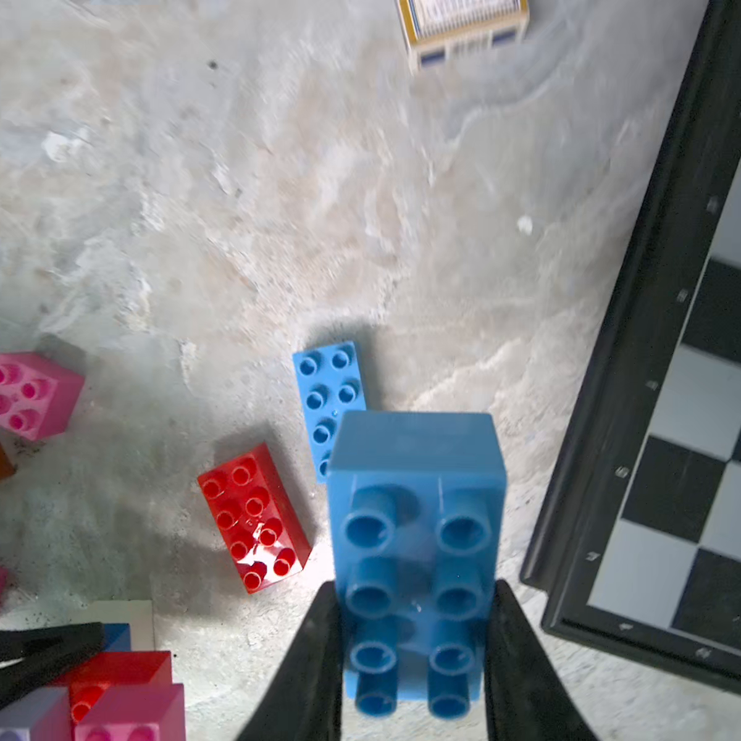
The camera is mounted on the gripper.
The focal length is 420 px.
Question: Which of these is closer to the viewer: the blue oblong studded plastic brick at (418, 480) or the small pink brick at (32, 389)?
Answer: blue oblong studded plastic brick

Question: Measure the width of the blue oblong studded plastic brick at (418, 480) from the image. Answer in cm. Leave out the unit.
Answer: 3.1

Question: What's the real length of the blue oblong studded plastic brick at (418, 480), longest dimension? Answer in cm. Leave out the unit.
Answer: 6.1

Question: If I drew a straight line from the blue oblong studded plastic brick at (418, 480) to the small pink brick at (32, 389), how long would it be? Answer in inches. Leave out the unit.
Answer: 8.9

